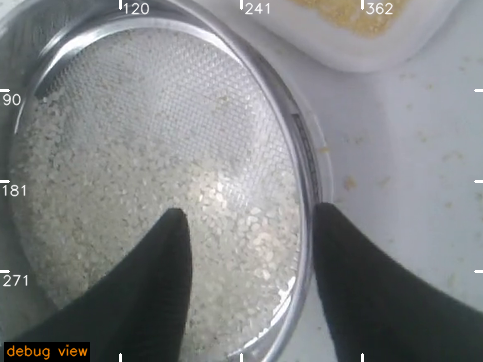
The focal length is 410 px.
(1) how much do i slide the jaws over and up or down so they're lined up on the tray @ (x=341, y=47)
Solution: right 46 mm, then up 49 mm
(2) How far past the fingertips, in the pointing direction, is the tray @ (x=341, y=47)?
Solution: about 83 mm
